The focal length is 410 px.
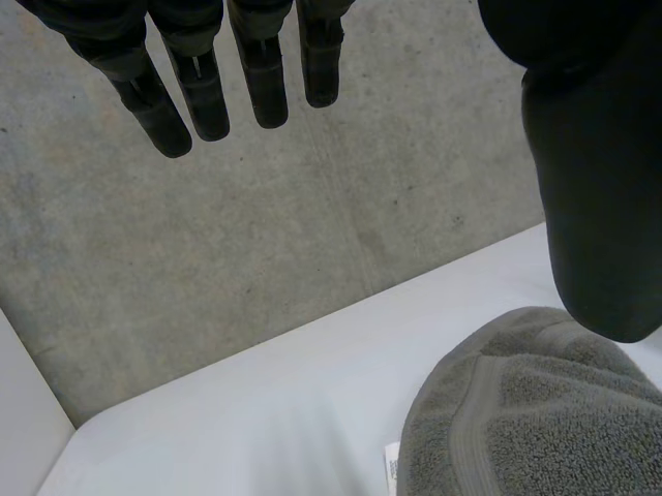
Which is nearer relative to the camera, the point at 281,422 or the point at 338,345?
the point at 281,422

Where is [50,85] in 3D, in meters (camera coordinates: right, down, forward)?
(-0.416, -0.246, 0.593)

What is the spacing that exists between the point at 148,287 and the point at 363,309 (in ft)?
1.221

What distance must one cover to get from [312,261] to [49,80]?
49.1cm

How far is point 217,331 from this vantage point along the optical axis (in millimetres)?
722

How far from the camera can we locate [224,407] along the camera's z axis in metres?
0.589

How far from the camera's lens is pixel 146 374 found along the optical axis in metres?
0.707

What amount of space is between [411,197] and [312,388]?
1.283ft

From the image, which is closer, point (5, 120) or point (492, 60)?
point (5, 120)

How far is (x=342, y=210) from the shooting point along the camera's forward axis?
73.5 cm

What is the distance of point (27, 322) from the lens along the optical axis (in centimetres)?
64.7

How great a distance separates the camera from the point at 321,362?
0.624 metres

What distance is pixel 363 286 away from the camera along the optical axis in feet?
2.533

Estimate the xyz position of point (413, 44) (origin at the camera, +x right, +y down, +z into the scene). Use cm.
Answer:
(14.2, -36.2, 70.7)

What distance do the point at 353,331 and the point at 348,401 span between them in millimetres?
168

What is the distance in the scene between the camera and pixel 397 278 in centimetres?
78.5

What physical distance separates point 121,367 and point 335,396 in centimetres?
39.9

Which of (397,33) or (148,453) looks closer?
(148,453)

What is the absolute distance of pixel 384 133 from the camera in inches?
28.59

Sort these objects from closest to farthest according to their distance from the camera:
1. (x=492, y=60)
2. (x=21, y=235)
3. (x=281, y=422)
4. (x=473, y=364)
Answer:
(x=473, y=364), (x=281, y=422), (x=21, y=235), (x=492, y=60)

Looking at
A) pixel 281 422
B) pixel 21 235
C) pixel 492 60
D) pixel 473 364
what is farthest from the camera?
pixel 492 60

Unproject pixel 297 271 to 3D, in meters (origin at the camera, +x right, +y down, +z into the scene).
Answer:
(-0.063, 0.036, 0.736)

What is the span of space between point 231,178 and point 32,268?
341 millimetres
